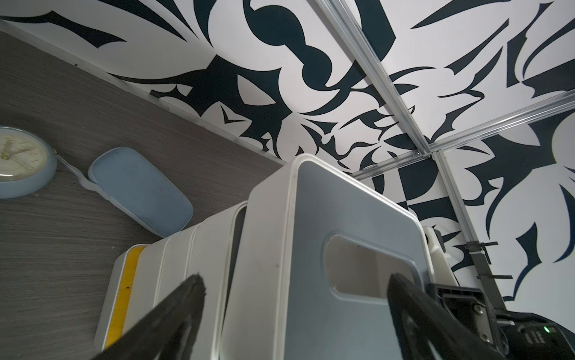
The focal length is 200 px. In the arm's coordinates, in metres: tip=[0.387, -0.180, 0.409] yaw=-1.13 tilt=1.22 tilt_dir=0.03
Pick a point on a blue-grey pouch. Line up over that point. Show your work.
Blue-grey pouch: pixel (140, 189)
Going straight down, the gripper lands at: (266, 289)
Offset right in the picture: about -0.029 m
Offset up in the picture: about 0.162 m
Picture right, in the arm's axes = (cos(yaw), sin(yaw)) = (cos(-1.13), sin(-1.13)) = (0.427, -0.904)
Picture up, in the arm's axes = (-sin(yaw), cos(yaw)) = (0.904, 0.427)
Move = offset right * picture right + offset up * picture up = -0.029 * (0.427, -0.904) + 0.162 * (0.904, 0.427) = (0.134, 0.095) m
New position = tip + move = (0.387, -0.180) + (0.134, 0.095) = (0.521, -0.085) m
Length of the move = sqrt(0.134^2 + 0.095^2) = 0.164 m
Lined up to begin with (within 0.02 m)? 0.164 >= 0.02, so no
